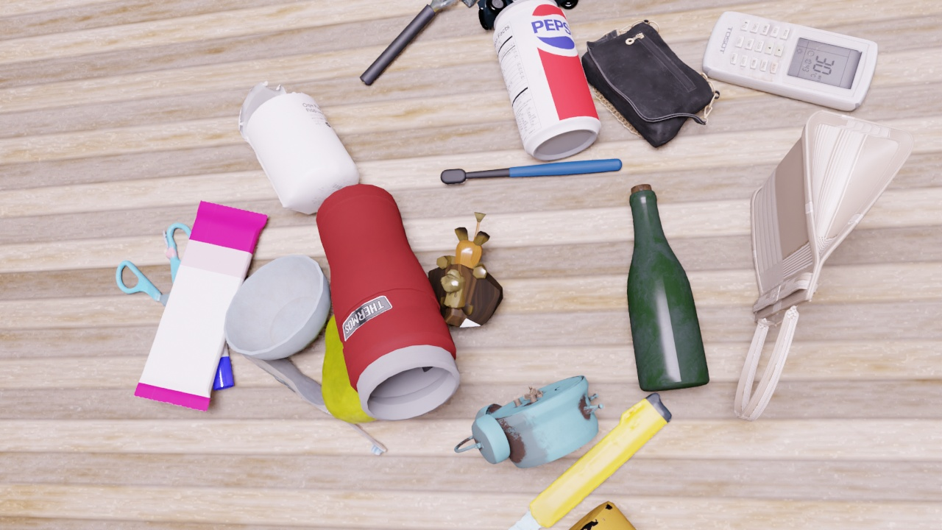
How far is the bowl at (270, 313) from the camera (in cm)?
62.3
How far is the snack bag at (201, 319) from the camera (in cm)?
64.5
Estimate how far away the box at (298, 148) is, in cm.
64.9
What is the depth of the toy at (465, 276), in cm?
59.3
